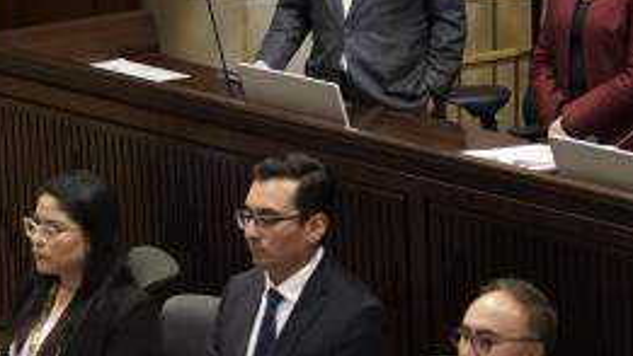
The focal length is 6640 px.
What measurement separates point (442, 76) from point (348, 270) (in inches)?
80.6

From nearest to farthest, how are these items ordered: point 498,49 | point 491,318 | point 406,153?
1. point 491,318
2. point 406,153
3. point 498,49

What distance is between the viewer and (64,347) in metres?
14.6

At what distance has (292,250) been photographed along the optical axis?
1437 cm

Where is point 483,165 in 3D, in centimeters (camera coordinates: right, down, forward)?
(40, -3, 1594)

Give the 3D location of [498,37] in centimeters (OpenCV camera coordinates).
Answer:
(60, -46, 2173)

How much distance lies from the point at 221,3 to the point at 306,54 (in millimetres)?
618

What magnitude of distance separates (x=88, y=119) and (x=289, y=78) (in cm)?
140

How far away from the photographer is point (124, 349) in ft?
47.8

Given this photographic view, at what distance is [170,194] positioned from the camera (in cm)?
1785

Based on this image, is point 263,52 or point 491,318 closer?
point 491,318

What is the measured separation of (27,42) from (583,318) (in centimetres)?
369

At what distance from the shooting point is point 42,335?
14722mm

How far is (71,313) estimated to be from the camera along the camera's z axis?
14.6m

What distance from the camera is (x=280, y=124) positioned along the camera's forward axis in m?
17.1

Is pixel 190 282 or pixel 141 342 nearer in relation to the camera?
pixel 141 342

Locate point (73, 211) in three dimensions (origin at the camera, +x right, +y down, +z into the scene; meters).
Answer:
(-0.53, 0.07, 14.51)

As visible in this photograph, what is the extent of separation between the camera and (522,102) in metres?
20.0

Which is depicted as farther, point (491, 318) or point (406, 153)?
point (406, 153)

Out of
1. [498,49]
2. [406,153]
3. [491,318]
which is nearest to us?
[491,318]

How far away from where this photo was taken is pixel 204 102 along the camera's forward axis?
57.5 ft

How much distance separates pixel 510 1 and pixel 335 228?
5.01 m

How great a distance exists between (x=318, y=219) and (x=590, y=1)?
2491 millimetres
